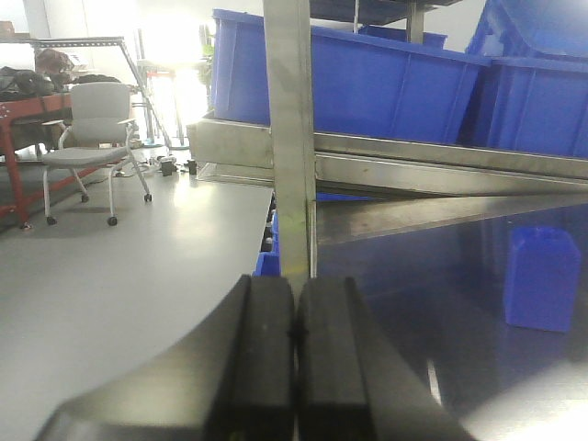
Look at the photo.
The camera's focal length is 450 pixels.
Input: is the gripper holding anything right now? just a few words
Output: no, nothing
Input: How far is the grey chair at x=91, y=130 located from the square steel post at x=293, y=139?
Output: 2.66 m.
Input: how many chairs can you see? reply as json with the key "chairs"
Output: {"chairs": 1}
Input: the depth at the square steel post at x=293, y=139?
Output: 0.67 m.
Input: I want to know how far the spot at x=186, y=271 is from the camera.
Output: 2.06 m.
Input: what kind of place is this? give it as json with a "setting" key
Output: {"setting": "indoor workshop or storage area"}
